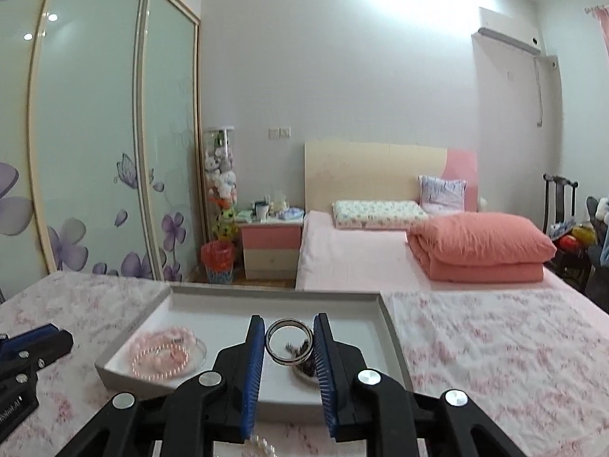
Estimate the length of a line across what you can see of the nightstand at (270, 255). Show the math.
Physical span ~ 47.2 cm
Edge pixels: (269, 217), (271, 278)
Span in pixels = sqrt((271 - 269)**2 + (278 - 217)**2) = 61 px
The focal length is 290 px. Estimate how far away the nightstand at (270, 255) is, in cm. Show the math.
Depth = focal length * physical span / span in pixels = 290 * 47.2 / 61 = 224.4 cm
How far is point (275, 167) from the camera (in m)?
2.323
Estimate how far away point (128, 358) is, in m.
0.306
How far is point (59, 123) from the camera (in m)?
0.837
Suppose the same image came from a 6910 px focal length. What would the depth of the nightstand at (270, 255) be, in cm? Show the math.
Depth = focal length * physical span / span in pixels = 6910 * 47.2 / 61 = 5346.8 cm
